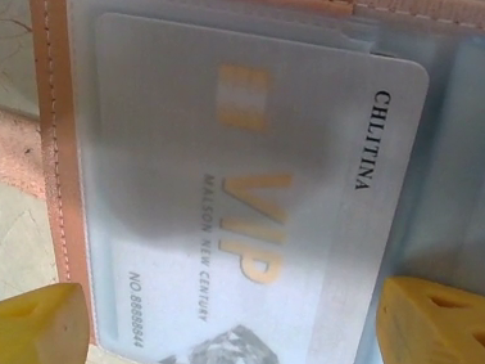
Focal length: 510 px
* **fingertips → the card holder located at (56, 130):** 2.0 inches
